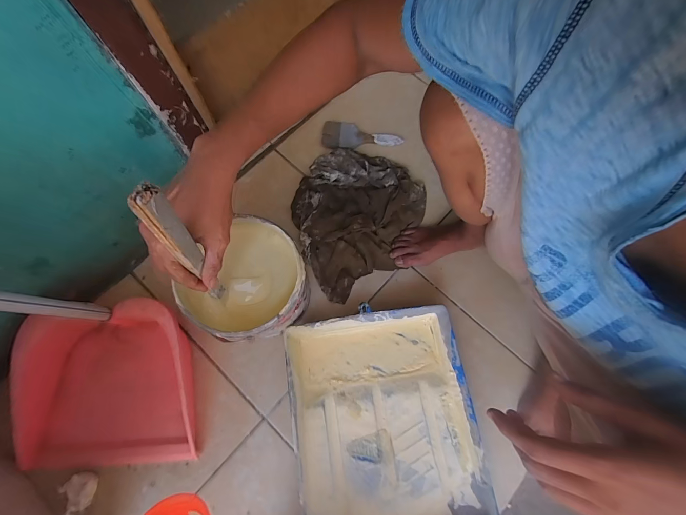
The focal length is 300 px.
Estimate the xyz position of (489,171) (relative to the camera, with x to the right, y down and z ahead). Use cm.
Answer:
(13.2, -7.7, 26.6)

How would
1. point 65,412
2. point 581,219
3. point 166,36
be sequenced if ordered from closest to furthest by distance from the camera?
point 581,219
point 166,36
point 65,412

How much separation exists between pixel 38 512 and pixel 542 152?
819mm

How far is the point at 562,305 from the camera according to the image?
0.273 metres

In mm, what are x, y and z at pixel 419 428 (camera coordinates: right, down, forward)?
(129, 288, 501)

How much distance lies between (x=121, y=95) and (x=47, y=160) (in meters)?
0.121

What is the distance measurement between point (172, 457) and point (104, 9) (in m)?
0.632

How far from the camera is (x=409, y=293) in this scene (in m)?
0.601

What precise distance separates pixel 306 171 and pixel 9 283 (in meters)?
0.515

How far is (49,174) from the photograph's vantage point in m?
0.382

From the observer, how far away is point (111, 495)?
0.483m

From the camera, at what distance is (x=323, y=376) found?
0.537 meters

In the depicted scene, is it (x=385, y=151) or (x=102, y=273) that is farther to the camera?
(x=385, y=151)

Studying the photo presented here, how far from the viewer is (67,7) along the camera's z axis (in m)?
0.295

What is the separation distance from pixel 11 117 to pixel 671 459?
63.5cm

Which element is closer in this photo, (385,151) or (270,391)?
(270,391)

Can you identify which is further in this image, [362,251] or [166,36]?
[362,251]

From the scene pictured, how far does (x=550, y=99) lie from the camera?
6.90 inches

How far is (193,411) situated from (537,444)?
539 millimetres

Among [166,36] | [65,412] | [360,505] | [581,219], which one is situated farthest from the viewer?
[65,412]

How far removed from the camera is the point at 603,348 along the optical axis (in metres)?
0.265

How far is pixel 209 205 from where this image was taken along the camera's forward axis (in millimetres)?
271

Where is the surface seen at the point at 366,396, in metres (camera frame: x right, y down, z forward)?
(0.041, 0.244, 0.519)
